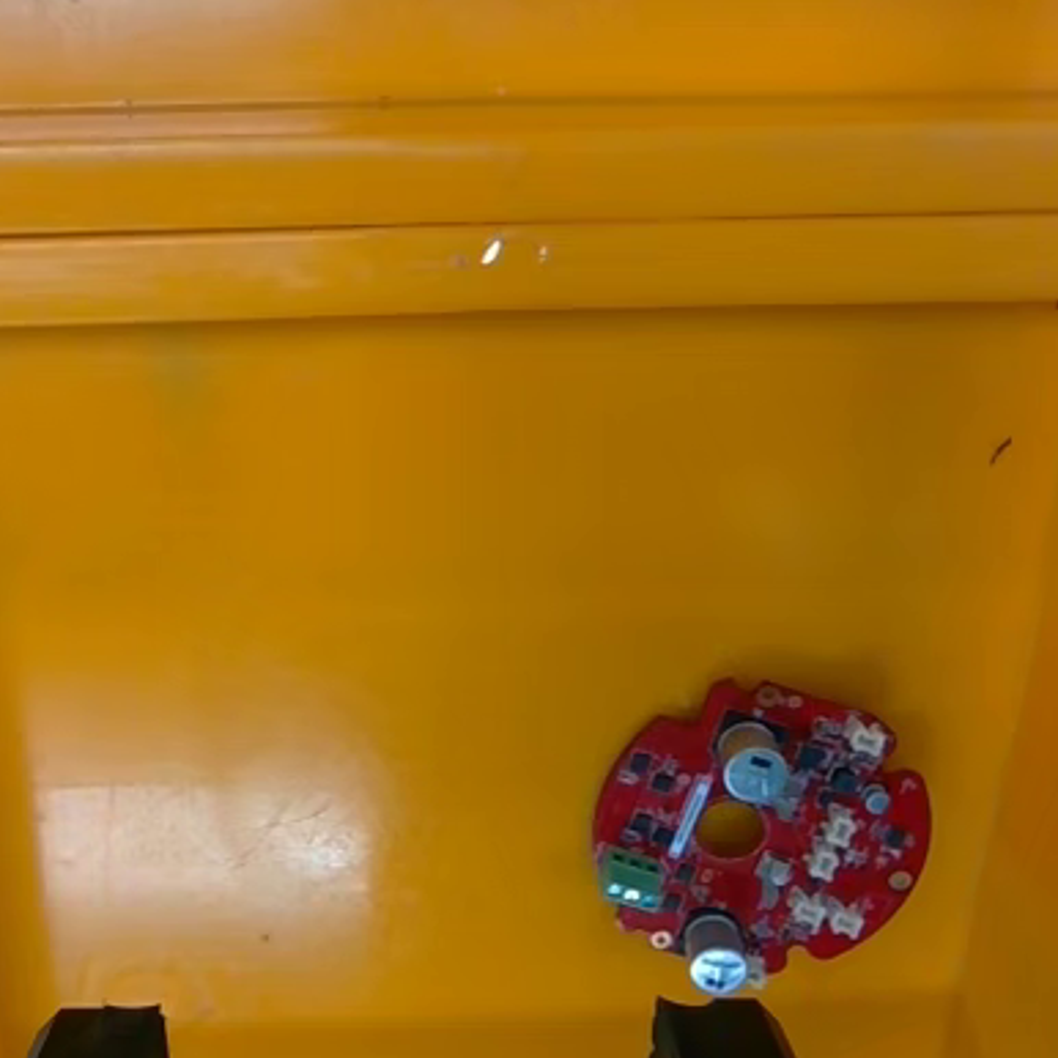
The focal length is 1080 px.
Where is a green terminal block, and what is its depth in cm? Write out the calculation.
Pixel: (620, 875)
Endpoints: (598, 878), (661, 878)
Apparent span = 661 − 598 = 63 px
True span ≈ 1.8 cm
Depth = focal length × true span / apparent span = 1080 × 1.8 / 63 = 30.9 cm
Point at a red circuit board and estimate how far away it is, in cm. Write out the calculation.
Pixel: (842, 845)
Endpoints: (609, 777), (915, 882)
Apparent span = √((915 − 609)² + (882 − 777)²) = 324 px
True span ≈ 9.1 cm
Depth = focal length × true span / apparent span = 1080 × 9.1 / 324 = 30.3 cm
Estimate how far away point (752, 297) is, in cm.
19.0
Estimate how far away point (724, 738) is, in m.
0.286
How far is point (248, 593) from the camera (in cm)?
27.8
